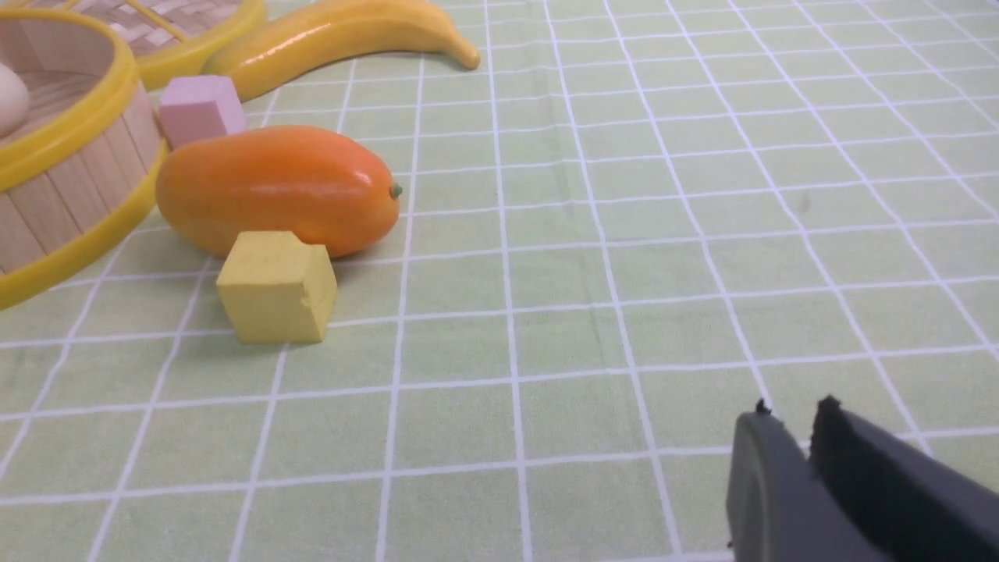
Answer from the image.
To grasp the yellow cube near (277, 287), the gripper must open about five centimetres.
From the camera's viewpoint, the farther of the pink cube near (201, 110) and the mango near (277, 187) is the pink cube.
